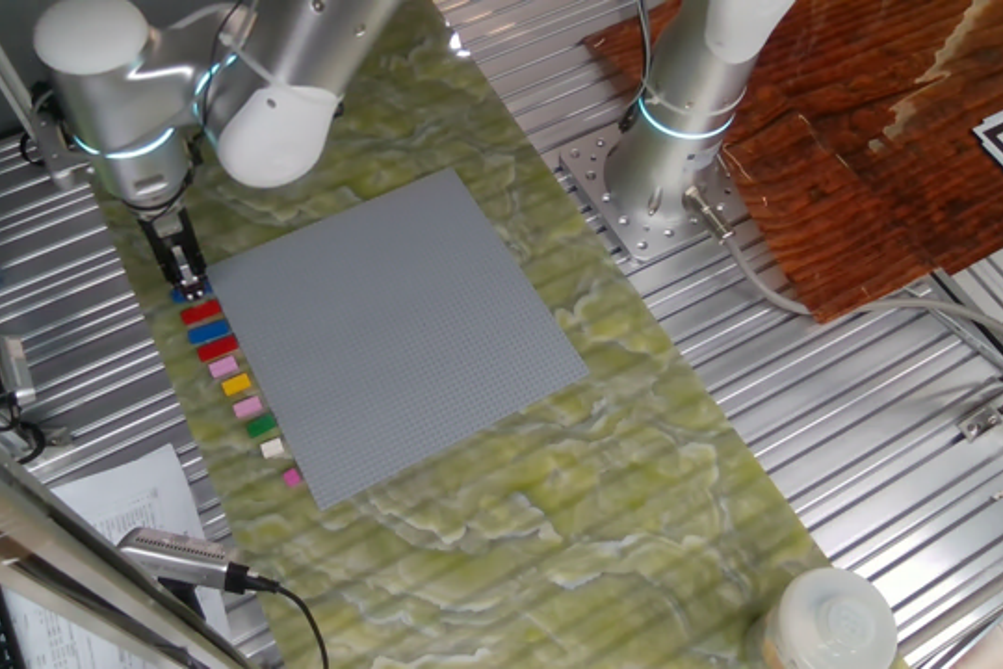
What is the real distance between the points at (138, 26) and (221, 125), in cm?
10.7
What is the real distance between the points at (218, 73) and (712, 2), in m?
0.506
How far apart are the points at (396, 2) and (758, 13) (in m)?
0.426
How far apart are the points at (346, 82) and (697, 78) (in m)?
0.453
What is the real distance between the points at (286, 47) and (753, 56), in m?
0.558
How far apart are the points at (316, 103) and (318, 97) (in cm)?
0.6
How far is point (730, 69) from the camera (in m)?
0.987
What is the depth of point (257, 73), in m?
0.737
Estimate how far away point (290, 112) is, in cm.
74.7
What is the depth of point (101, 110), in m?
0.786
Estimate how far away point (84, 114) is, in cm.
79.5
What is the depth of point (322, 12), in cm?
69.0
